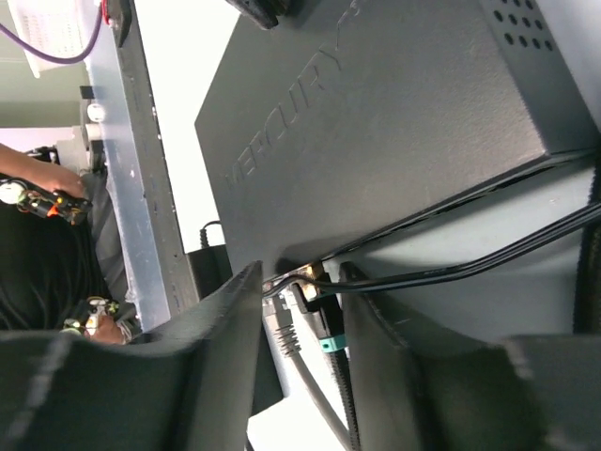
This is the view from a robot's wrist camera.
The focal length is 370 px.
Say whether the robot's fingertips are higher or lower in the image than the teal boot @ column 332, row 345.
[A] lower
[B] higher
B
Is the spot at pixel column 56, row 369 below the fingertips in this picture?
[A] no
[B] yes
B
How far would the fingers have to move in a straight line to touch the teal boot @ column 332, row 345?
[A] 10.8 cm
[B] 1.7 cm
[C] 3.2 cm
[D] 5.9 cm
C
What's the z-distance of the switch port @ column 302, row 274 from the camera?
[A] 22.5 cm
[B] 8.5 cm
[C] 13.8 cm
C
